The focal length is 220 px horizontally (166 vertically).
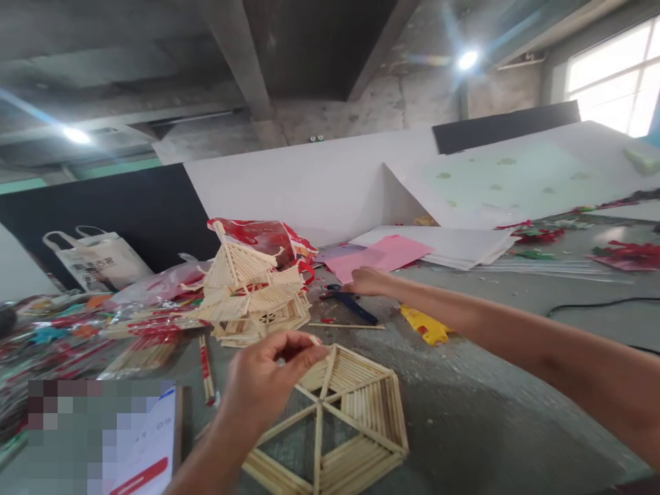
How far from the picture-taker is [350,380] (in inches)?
11.22

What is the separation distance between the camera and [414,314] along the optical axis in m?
0.370

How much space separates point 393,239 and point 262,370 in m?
0.653

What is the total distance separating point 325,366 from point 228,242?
307 millimetres

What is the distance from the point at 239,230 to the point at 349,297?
1.440 feet

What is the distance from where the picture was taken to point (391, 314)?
413 millimetres

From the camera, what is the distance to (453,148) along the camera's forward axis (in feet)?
3.280

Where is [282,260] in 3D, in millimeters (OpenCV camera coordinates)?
(-165, 61, 755)

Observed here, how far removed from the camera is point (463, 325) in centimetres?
25.2

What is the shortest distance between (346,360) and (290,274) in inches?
9.34

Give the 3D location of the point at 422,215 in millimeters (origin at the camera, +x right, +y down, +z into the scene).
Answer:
(423, -194, 986)

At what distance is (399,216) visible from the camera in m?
1.042

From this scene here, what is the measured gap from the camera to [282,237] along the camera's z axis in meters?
0.721

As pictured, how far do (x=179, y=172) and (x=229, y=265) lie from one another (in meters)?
0.775

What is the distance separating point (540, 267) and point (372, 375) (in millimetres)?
482

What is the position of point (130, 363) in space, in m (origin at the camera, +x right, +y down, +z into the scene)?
(-0.354, 0.272, 0.388)

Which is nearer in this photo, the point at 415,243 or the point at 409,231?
the point at 415,243

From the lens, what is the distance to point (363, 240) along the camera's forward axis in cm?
89.3

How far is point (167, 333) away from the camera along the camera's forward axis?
1.535ft
